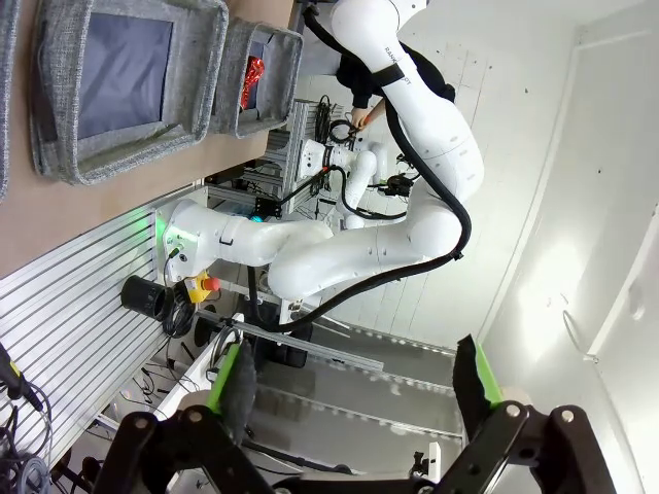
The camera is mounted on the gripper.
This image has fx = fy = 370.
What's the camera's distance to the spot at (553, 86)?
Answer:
286 centimetres
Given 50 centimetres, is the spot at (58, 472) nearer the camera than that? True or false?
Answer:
false
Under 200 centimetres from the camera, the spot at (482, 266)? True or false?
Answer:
false
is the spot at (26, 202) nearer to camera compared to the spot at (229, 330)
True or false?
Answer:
true
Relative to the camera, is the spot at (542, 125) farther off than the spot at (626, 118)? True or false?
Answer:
true
